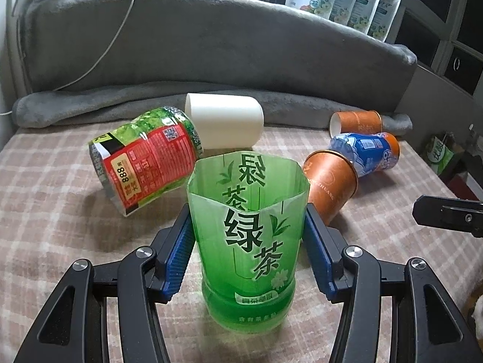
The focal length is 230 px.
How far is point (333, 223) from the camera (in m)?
0.246
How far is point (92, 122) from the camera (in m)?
0.292
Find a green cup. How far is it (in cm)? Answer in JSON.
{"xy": [248, 199], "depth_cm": 14.1}
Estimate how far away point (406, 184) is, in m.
0.339
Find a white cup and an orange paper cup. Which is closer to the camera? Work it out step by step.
White cup: pixel (226, 120), depth ≈ 27.2 cm
Orange paper cup: pixel (331, 174), depth ≈ 21.7 cm
Compare the depths: 21.7 < 27.2
Answer: orange paper cup
